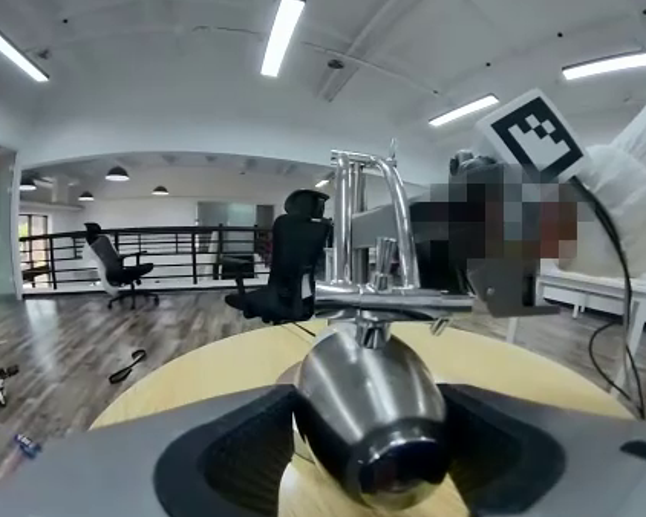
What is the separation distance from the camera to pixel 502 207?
0.378 ft

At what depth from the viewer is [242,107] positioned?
343.3 cm

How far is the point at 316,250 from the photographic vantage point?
5.089ft

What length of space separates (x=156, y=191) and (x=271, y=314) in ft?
21.297

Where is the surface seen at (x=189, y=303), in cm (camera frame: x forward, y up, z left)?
(287.5, -56.6, 176.1)

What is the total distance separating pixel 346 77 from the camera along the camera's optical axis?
3.029 meters

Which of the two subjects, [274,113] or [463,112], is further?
[274,113]

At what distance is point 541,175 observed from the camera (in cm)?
10.0

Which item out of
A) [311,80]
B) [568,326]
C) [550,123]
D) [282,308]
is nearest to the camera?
[550,123]

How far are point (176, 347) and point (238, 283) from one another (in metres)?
0.918

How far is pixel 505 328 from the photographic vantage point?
1972 millimetres

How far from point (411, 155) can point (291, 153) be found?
2.500 meters

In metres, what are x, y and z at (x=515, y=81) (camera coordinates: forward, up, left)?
(2.179, 2.657, -2.623)

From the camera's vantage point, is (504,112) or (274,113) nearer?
(504,112)

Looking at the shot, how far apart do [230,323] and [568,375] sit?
2505mm

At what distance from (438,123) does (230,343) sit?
4.022 m

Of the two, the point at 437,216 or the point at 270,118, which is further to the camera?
the point at 270,118

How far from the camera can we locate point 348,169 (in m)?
0.186

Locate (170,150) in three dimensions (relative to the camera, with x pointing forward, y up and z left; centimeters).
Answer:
(321.4, 165.4, 238.8)

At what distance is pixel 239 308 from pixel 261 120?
10.984 ft

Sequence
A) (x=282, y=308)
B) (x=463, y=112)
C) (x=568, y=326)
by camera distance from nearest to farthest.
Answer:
(x=282, y=308) → (x=568, y=326) → (x=463, y=112)

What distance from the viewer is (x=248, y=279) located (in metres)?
4.136

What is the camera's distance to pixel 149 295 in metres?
3.039
